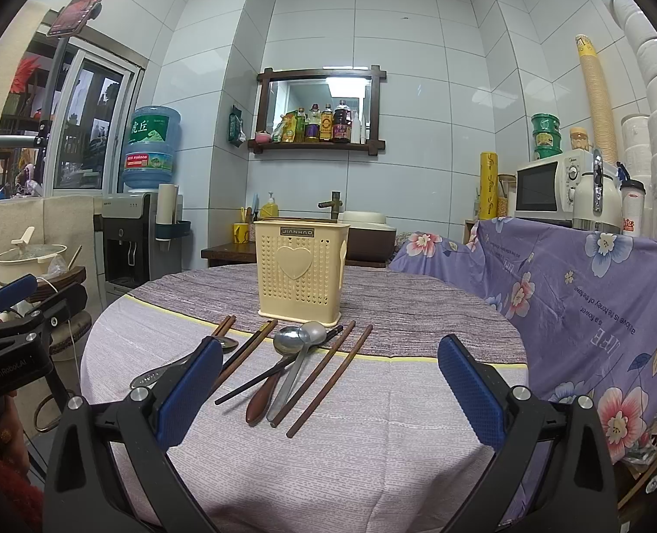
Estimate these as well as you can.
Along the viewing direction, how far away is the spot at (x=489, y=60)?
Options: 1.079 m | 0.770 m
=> 1.079 m
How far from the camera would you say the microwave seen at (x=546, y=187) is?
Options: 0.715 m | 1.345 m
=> 0.715 m
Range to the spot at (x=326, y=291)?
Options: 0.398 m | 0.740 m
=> 0.398 m
